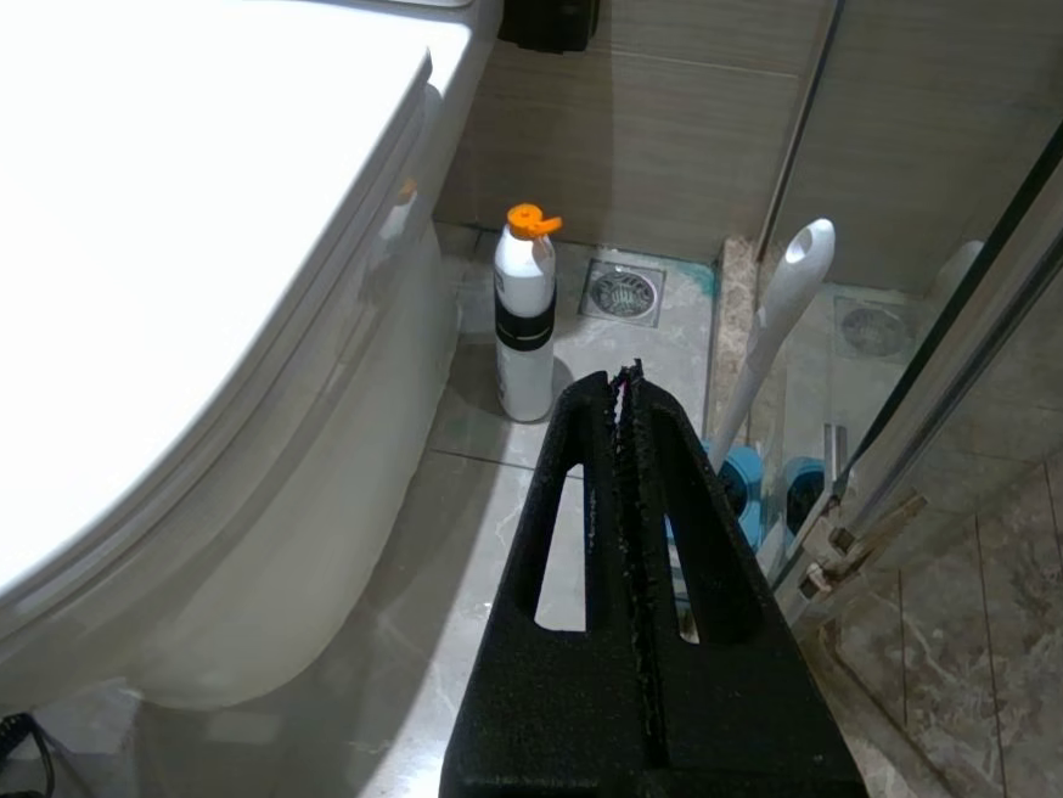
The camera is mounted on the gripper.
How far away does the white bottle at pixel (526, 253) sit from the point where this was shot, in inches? Looks like 27.8 inches.
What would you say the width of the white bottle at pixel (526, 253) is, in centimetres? Something like 5.6 centimetres.
